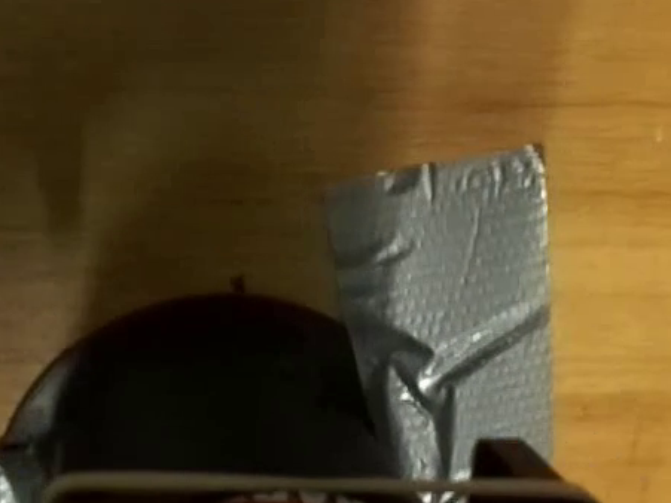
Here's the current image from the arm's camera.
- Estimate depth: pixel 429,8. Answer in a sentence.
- From the lens, pixel 429,8 is about 237 mm away.
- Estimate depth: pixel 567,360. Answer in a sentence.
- From the lens, pixel 567,360 is about 270 mm away.
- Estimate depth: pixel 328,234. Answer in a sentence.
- From the lens, pixel 328,234 is about 245 mm away.
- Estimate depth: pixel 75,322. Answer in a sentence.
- From the lens, pixel 75,322 is about 235 mm away.
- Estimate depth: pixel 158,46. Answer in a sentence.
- From the lens, pixel 158,46 is about 224 mm away.
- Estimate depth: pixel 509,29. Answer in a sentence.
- From the lens, pixel 509,29 is about 242 mm away.
